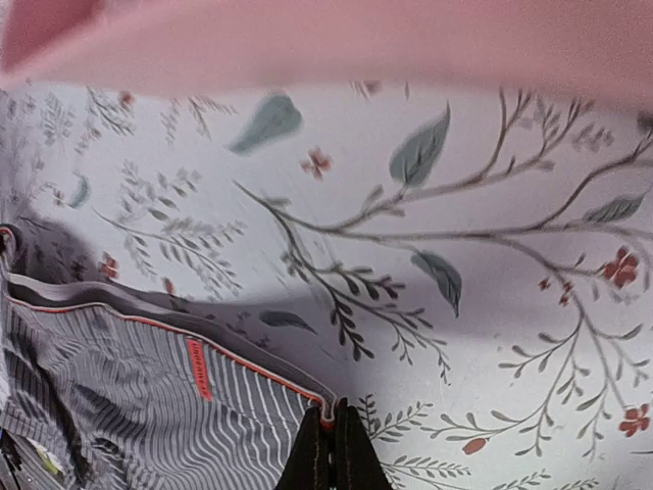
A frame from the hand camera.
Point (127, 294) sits 16.4 cm from the camera.
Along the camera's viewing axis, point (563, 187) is 10.3 cm out.
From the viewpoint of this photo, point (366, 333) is 13.0 cm away.
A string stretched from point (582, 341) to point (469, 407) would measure 5.2 cm.
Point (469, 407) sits 12.2 cm from the camera.
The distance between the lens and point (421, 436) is 12.9 cm.
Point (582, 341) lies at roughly 10.6 cm from the camera.
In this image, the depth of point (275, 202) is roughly 13.4 cm.
